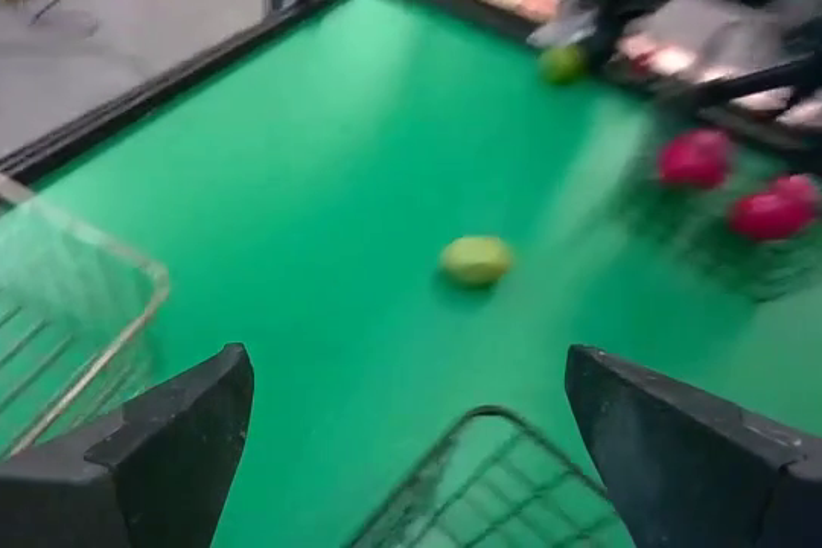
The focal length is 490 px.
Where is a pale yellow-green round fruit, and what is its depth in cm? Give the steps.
Location: (477, 256)
Endpoints: (442, 261), (512, 261)
Apparent size = 512 - 442 = 70 px
Actual size ≈ 6.1 cm
Depth = focal length * actual size / apparent size = 490 * 6.1 / 70 = 42.7 cm
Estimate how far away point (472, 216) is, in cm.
51.5
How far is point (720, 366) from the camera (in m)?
0.44
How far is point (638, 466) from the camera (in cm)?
8.3
